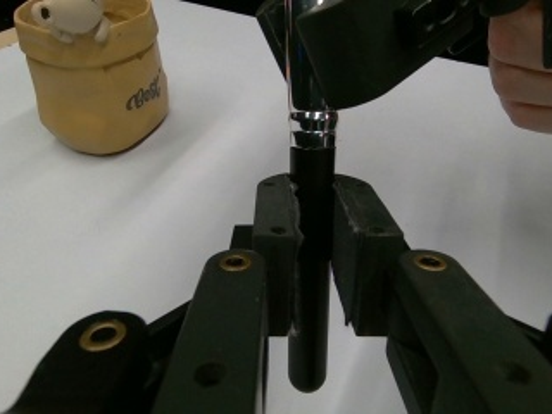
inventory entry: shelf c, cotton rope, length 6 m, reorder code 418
[request] Pixel (62,147) to the tan pouch @ (97,81), how far? I need it in meters.
[reply] 0.065
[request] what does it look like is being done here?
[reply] passing an item between two grippers
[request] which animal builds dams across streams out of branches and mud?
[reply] a beaver
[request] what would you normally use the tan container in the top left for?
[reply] it's for holding small things, like pens or little desk items.
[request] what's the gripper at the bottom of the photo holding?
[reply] a slim black rod with a silver band
[request] Is pixel (323,40) in excess of 0.04 m from the lens?
[reply] yes
[request] Would pixel (480,237) be more than 0.09 m from the camera in this shot?
[reply] yes
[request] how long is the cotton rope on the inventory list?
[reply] 6 m
[request] Determine whether the tan pouch @ (97,81) is located at a distance greater than 0.1 m from the camera.
[reply] yes
